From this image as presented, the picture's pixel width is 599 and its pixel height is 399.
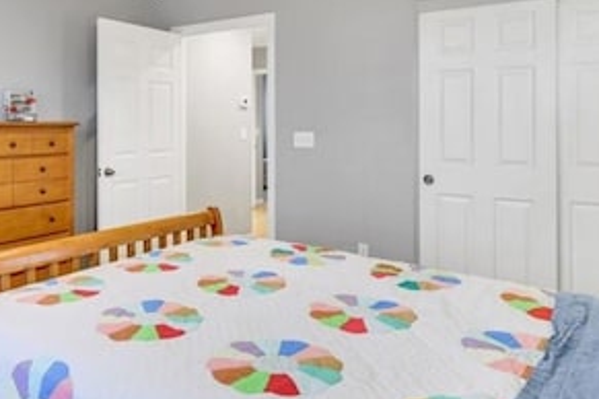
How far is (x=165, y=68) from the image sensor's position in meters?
4.60

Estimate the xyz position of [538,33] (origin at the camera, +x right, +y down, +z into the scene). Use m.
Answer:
(1.38, -0.99, 3.55)

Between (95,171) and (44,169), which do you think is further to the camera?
(95,171)

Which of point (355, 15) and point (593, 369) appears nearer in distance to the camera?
point (593, 369)

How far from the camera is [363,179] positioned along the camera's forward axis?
417cm

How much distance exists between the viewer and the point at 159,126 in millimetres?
4561

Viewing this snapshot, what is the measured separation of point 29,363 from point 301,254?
1374 mm

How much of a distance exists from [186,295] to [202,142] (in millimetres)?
3726

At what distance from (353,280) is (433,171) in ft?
6.08

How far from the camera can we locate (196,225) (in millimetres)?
3042

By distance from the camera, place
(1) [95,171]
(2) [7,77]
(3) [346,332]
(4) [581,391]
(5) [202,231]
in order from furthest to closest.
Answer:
(1) [95,171] > (2) [7,77] > (5) [202,231] > (3) [346,332] > (4) [581,391]

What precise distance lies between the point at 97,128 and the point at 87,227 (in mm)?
813

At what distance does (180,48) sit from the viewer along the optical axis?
4714mm

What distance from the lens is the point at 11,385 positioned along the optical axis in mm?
1458

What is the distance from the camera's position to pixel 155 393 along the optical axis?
4.27ft

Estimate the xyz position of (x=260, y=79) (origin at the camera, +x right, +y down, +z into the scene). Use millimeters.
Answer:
(-630, -1888, 8862)

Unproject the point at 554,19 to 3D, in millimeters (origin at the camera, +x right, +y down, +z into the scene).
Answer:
(1450, -1061, 3499)

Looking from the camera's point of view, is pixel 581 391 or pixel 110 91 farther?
pixel 110 91

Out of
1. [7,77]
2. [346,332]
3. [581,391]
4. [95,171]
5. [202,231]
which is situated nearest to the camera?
[581,391]

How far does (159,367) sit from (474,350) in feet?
2.66

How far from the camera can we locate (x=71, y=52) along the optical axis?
4146 millimetres

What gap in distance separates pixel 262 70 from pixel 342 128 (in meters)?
4.39

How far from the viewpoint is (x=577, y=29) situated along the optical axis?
3477mm
